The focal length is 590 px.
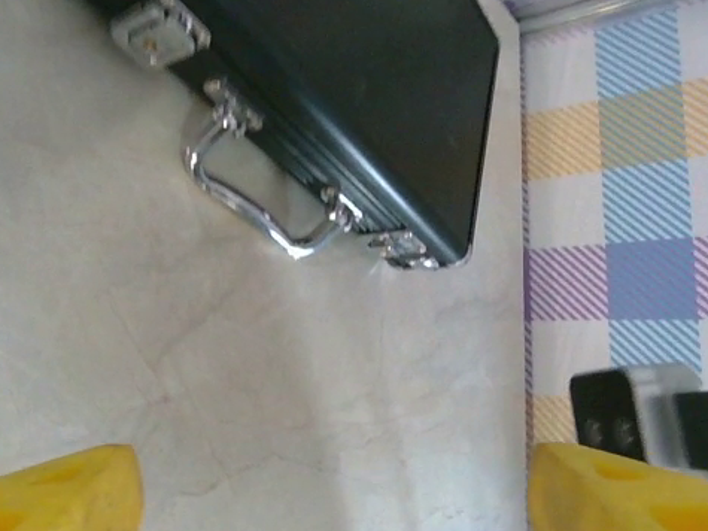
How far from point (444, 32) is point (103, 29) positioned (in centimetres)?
22.3

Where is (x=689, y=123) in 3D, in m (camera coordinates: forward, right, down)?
(0.654, 0.370, -0.157)

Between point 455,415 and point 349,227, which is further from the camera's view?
point 455,415

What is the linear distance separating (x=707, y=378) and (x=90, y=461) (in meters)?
0.67

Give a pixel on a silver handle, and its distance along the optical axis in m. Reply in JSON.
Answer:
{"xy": [263, 199], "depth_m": 0.329}

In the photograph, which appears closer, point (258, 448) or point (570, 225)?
point (258, 448)

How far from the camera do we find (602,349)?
67.6 cm

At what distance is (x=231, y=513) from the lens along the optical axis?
299 mm

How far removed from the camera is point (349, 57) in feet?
0.97

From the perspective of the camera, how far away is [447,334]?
0.51 m

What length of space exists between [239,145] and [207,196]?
37 mm

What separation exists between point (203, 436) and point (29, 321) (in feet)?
0.34

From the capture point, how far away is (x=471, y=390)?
1.784 ft

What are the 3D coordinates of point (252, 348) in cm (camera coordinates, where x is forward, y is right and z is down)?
(31.8, -5.5, 4.5)

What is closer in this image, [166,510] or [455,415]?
[166,510]

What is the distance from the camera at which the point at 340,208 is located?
34.0 cm

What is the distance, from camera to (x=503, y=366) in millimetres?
606

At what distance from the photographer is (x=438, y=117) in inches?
14.68

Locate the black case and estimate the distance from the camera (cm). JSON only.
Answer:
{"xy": [337, 29], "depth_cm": 28.7}
